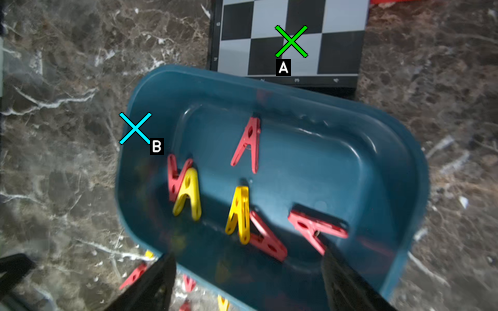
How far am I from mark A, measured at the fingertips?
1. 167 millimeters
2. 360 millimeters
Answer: 1.
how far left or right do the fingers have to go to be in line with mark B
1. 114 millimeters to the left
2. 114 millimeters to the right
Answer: 1.
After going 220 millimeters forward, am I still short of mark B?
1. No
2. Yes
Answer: 1.
